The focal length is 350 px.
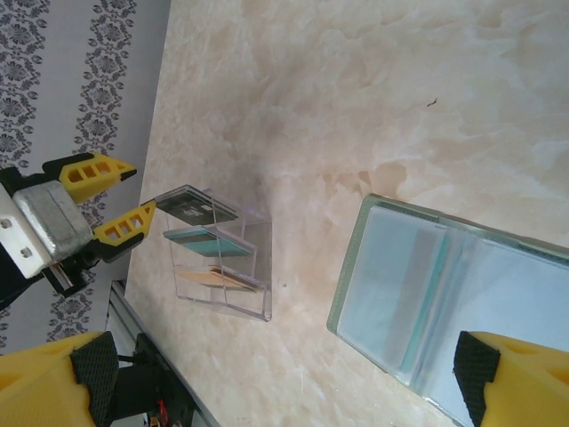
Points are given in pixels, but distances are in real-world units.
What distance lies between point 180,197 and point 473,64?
0.241 m

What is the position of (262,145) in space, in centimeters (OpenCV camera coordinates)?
(-2.2, -7.3, 35.7)

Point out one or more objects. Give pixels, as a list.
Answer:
- clear tray (259, 268)

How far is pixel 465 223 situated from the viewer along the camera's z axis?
0.195m

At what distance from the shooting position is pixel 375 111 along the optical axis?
0.252 meters

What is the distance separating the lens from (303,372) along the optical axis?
283mm

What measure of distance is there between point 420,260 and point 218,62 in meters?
0.369

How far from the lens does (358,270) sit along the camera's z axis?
24.4 centimetres

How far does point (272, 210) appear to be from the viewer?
0.334 metres

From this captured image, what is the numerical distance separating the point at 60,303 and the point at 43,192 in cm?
58.8

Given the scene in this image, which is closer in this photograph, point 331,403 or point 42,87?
point 331,403

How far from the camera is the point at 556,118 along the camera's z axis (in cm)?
16.8

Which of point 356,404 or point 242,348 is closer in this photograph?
point 356,404

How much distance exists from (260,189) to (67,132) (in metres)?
0.481

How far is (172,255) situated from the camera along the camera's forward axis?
0.498 m

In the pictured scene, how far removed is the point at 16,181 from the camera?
19.5 cm

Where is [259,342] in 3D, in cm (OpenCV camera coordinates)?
(-2.4, 11.8, 33.1)

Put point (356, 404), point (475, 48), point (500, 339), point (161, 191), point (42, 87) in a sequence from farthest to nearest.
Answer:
point (42, 87) → point (161, 191) → point (356, 404) → point (475, 48) → point (500, 339)
